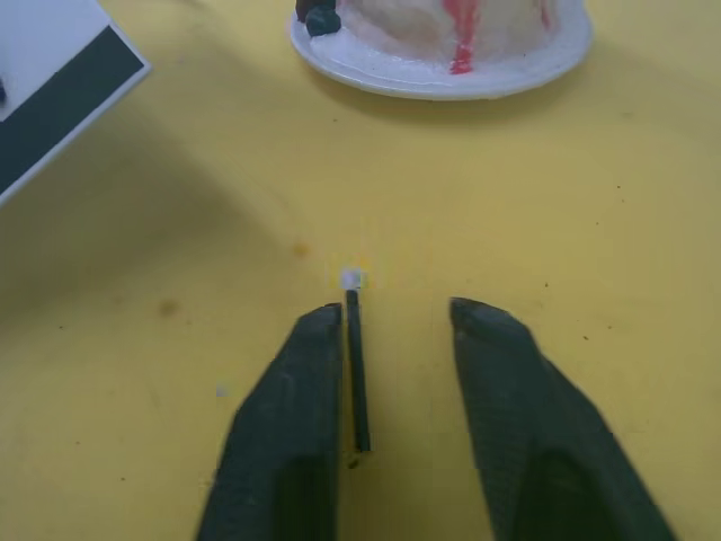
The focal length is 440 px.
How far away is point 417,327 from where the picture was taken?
0.348 ft

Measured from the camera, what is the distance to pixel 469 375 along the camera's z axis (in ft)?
0.27

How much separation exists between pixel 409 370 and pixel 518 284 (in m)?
0.04

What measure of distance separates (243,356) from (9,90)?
0.07 metres

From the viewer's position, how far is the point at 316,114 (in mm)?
164

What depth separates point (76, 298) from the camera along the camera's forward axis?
113 millimetres

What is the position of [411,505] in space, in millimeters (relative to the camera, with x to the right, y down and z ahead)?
(9, 44, 81)

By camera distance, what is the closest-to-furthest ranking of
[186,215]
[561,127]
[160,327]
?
[160,327] → [186,215] → [561,127]

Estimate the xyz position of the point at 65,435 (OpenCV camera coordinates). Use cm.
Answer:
(-6.3, 3.6, 9.3)

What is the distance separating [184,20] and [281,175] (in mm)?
137

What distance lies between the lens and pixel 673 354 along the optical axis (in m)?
0.10

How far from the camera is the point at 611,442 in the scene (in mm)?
63

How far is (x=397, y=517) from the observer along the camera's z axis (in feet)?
0.26

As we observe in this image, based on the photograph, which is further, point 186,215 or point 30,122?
point 186,215

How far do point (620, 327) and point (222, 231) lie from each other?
0.351 feet

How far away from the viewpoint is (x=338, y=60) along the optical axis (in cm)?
16.1

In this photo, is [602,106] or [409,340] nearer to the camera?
[409,340]

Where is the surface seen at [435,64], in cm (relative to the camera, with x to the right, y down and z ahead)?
(2.6, -7.1, 15.3)

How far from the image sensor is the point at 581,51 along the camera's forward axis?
0.524ft

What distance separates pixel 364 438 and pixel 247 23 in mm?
206

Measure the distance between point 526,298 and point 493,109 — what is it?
0.280ft

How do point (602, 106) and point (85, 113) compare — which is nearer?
point (85, 113)

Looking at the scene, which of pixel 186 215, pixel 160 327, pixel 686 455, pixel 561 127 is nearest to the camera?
pixel 686 455
